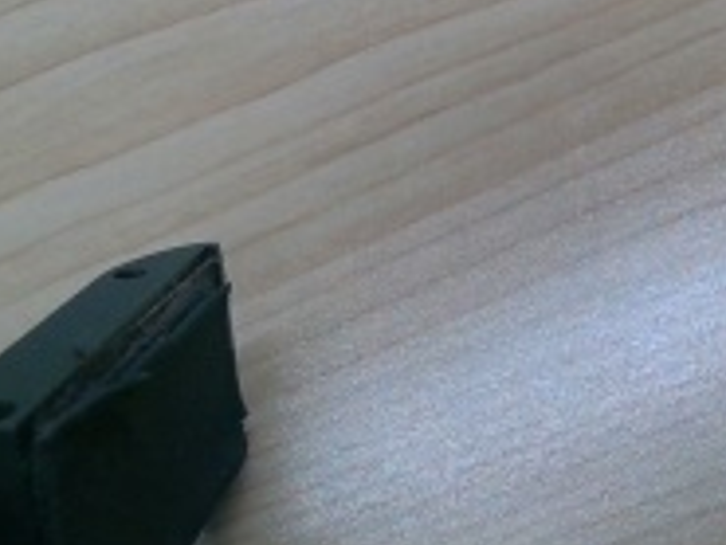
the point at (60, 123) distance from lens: 133mm
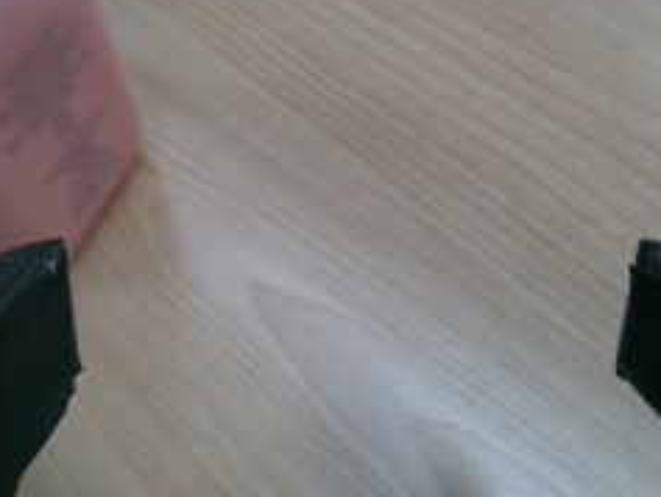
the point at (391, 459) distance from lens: 149mm
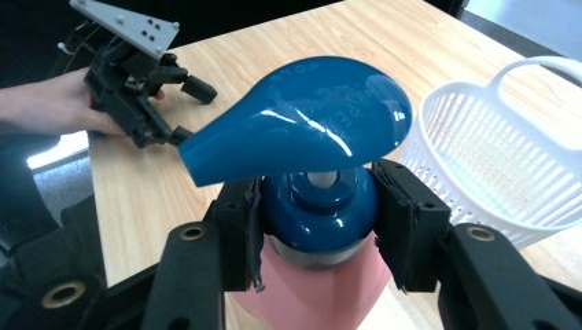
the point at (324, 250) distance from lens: 82mm
